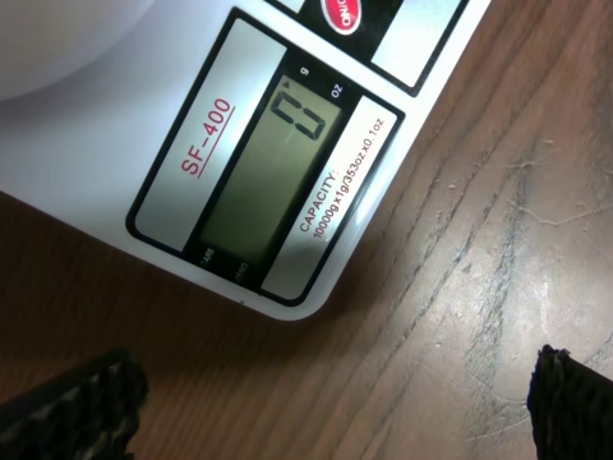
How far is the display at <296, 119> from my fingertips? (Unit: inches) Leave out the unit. 2.8
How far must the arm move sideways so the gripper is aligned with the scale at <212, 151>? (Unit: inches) 1.4 left
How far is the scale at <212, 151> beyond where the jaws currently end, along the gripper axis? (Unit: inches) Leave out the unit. 1.7
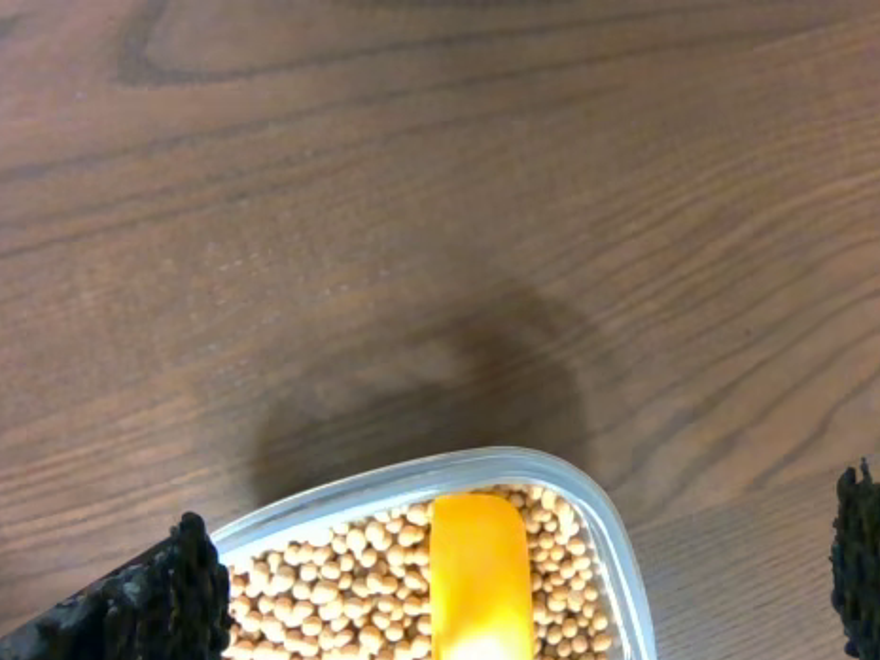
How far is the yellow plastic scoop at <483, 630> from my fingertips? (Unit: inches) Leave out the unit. 4.0
